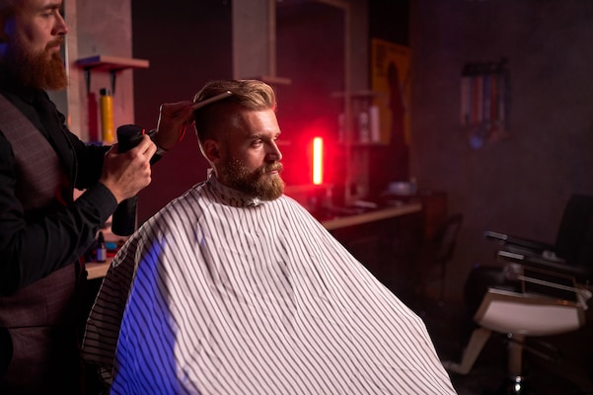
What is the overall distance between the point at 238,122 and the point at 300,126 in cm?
223

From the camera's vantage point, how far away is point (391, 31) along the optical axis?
4698 mm

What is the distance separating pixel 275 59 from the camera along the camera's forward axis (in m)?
3.72

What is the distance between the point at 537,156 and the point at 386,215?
4.78 feet

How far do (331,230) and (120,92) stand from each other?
65.0 inches

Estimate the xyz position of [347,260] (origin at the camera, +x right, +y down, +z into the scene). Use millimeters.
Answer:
(163, 199, 1764)

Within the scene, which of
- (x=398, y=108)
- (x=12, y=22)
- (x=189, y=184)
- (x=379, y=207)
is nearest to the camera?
(x=12, y=22)

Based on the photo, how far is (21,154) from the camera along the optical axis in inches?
45.1

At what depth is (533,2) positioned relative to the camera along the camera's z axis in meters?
4.34

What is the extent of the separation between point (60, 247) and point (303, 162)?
2.87 meters

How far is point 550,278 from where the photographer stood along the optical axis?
295cm

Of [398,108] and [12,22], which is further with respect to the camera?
[398,108]

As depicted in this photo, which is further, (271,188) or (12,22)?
(271,188)

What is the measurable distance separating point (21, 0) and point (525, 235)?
13.9ft

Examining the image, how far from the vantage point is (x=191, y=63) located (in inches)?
120

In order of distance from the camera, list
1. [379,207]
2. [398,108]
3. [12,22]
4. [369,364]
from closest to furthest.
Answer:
[12,22]
[369,364]
[379,207]
[398,108]

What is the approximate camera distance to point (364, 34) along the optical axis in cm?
442

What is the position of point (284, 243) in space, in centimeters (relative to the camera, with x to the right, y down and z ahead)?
(-4, 14, 169)

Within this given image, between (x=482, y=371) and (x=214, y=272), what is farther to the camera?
(x=482, y=371)

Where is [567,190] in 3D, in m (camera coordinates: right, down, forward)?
(2.09, -0.06, 4.29)

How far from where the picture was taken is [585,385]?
309 cm

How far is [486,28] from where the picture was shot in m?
4.57

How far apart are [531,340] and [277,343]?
8.49ft
